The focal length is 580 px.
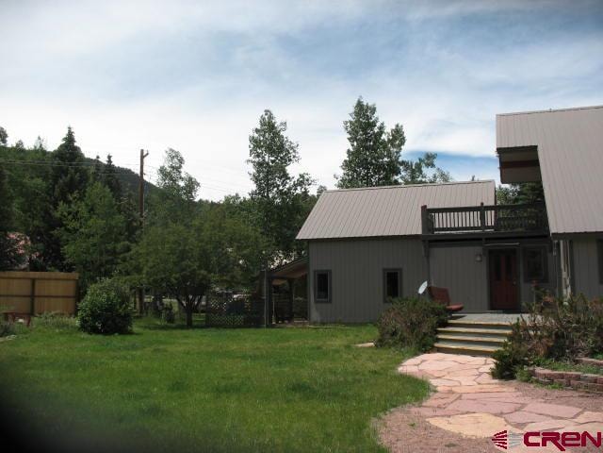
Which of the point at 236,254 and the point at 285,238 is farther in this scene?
the point at 285,238

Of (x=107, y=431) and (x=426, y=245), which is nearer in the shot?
(x=107, y=431)

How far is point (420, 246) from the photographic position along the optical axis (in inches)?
872

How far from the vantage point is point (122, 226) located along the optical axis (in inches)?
1208

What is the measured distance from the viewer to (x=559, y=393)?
7336 mm

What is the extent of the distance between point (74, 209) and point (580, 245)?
1054 inches

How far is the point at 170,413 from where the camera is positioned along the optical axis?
21.1 feet

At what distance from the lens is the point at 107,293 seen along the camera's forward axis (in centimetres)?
1748

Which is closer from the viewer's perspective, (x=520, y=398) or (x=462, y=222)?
(x=520, y=398)

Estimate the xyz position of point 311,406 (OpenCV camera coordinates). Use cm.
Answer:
(12, 214, 688)

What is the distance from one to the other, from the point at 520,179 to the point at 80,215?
22542mm

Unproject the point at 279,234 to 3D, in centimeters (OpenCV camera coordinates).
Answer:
(-139, 50, 3628)

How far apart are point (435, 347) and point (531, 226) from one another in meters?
9.83

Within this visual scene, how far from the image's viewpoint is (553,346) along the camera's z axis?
28.3 ft

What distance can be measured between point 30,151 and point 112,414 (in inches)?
1685

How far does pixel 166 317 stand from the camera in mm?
24141

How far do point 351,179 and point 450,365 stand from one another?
2926 centimetres

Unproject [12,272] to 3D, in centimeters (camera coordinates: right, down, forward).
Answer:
(-1107, 175, 2216)

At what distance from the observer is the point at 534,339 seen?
28.9ft

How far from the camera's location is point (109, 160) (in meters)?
49.5

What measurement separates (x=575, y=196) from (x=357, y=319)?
400 inches

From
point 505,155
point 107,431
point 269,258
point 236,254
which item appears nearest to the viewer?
point 107,431

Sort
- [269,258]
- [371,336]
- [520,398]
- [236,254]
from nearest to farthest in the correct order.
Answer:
1. [520,398]
2. [371,336]
3. [236,254]
4. [269,258]
